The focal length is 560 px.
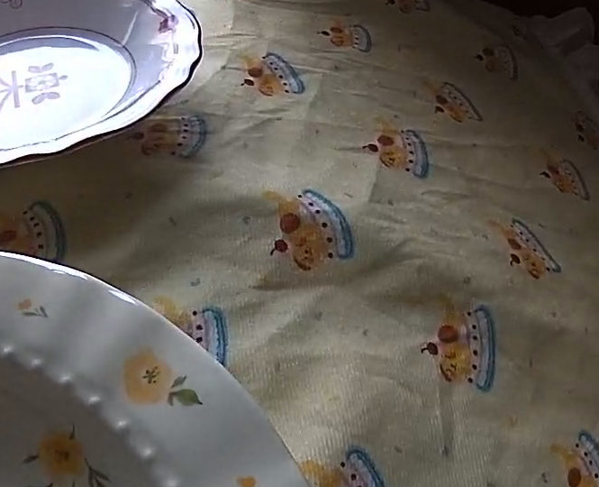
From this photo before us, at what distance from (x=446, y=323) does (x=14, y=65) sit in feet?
0.847

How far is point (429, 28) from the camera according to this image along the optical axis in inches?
15.17

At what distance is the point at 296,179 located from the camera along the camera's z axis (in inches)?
10.02

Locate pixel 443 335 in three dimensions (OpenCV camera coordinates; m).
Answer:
(0.061, 0.036, 0.227)

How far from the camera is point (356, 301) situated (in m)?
0.227

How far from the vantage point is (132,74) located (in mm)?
273

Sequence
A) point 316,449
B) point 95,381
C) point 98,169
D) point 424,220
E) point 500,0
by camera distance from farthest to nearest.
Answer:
point 500,0 → point 424,220 → point 98,169 → point 316,449 → point 95,381

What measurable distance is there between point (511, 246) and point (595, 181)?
4.72 inches

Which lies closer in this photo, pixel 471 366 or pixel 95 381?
pixel 95 381

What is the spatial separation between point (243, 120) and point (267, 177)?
4.4 centimetres

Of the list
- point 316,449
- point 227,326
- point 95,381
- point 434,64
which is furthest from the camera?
point 434,64

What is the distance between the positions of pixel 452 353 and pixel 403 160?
0.110 m

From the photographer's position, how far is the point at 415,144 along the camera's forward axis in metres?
0.298

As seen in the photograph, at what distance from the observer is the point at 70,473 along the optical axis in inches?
4.49

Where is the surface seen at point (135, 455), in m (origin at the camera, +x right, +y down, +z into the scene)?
(-0.033, 0.043, 0.104)

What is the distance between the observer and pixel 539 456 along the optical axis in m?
0.205

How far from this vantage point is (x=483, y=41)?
0.396m

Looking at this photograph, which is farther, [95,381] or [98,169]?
[98,169]

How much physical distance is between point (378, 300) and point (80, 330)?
0.140 meters

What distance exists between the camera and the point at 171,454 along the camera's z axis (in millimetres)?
103

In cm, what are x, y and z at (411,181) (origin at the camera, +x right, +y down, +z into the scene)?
(5.7, -3.3, 28.0)

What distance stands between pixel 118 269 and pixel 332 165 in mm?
116

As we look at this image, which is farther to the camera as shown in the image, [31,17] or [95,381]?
[31,17]
